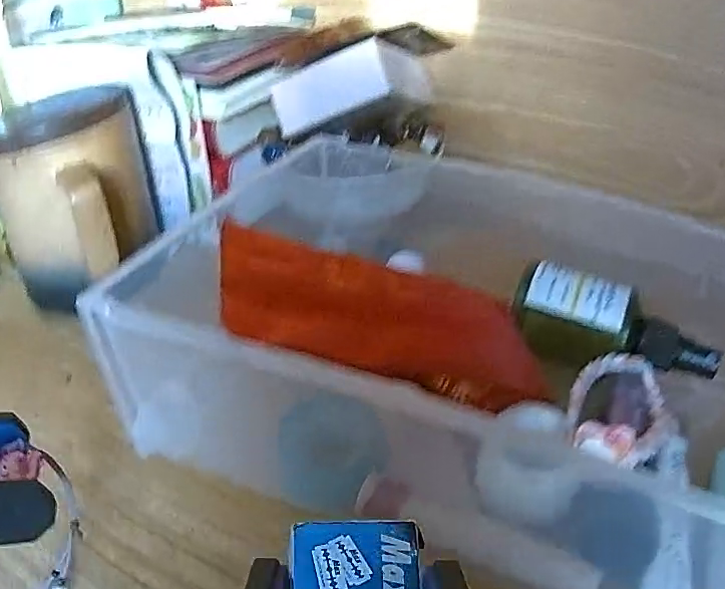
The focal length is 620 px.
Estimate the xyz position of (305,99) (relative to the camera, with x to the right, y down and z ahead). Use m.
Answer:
(-0.032, -0.112, 0.342)

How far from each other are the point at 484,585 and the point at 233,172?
0.27 meters

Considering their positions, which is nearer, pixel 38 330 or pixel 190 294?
pixel 190 294

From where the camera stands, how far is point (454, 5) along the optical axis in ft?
1.14

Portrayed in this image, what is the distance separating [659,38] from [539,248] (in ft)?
0.49

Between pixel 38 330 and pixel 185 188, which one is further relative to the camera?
pixel 185 188

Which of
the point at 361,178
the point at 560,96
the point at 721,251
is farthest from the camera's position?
the point at 560,96

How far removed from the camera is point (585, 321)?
242mm

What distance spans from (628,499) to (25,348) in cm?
30.4

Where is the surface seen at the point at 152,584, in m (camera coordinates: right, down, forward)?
(-0.073, 0.096, 0.186)

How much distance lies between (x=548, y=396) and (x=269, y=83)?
245mm

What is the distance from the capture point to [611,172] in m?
0.35

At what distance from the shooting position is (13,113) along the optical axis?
1.017 ft

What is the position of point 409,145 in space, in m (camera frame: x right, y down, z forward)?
(0.026, -0.085, 0.346)

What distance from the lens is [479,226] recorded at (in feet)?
0.96

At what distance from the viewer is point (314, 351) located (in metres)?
0.18

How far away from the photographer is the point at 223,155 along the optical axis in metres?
0.36

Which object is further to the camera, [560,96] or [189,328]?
[560,96]

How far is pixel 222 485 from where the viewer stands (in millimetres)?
223

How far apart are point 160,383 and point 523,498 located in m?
0.12

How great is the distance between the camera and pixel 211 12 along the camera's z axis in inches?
14.27

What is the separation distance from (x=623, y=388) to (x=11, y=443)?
217mm

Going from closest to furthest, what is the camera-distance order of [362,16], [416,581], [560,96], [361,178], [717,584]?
[416,581], [717,584], [361,178], [560,96], [362,16]
